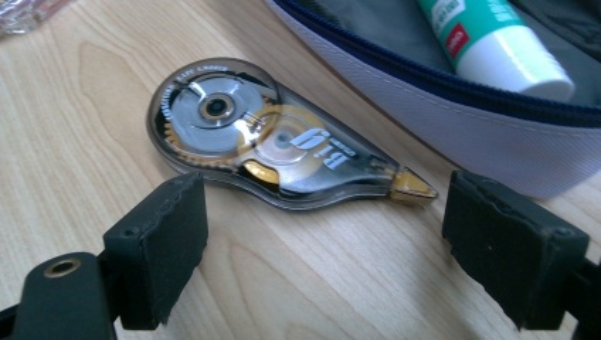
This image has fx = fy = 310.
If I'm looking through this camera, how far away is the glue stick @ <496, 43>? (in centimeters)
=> 10.0 centimeters.
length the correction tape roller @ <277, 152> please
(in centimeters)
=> 10.4 centimeters.
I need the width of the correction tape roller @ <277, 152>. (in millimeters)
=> 40 millimeters.
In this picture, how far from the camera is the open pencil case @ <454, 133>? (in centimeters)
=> 9.6 centimeters.
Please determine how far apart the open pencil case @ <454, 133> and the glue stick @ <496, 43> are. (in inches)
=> 1.3 inches.
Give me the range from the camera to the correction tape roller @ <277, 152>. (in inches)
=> 4.0 inches.
